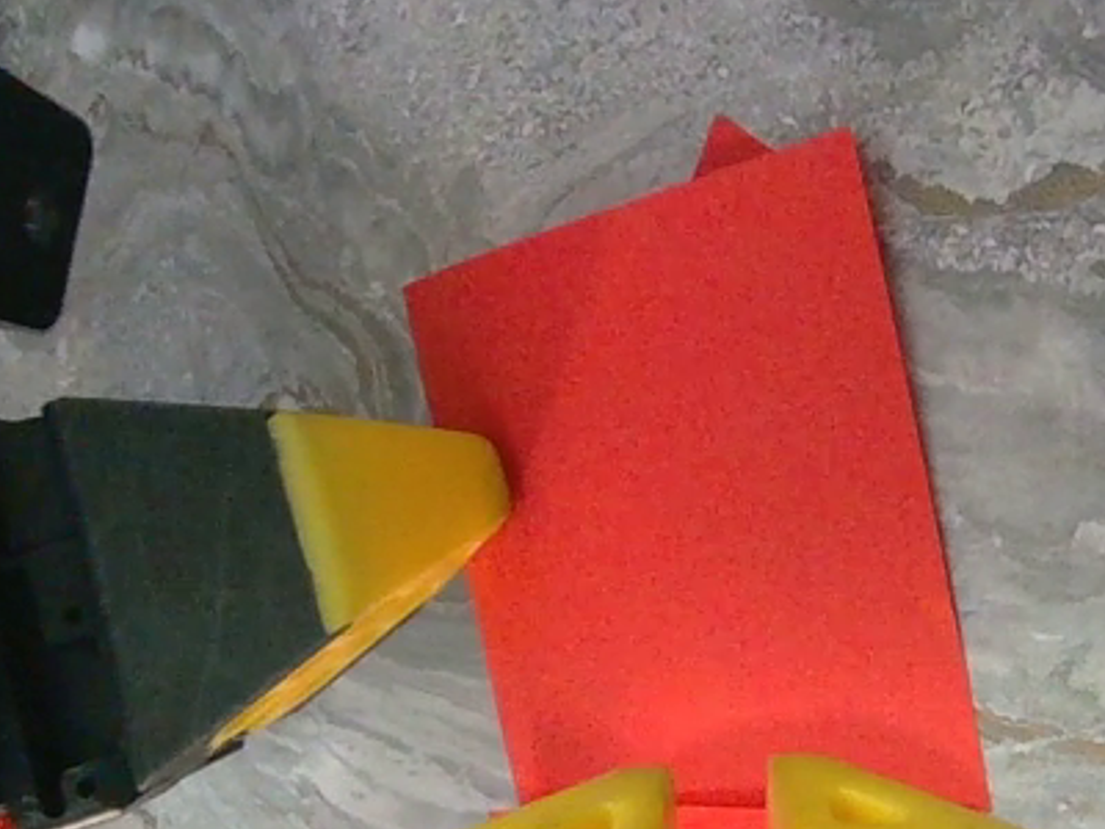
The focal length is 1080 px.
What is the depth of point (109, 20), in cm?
34.4
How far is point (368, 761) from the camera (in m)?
0.268
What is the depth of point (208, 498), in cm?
16.2
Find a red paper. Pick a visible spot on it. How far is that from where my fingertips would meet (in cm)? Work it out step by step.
Where the fingertips would meet: pixel (723, 813), depth ≈ 9.3 cm
Red paper: pixel (711, 589), depth ≈ 17.7 cm
Forward = object depth − fingertip depth = 17.7 − 9.3 = 8.4 cm
Right of the fingertips ≈ -0.1 cm
Down from the fingertips ≈ -0.5 cm
Straight-line distance = √(forward² + right² + down²) = √(8.4² + (-0.1)² + (-0.5)²) = 8.4 cm
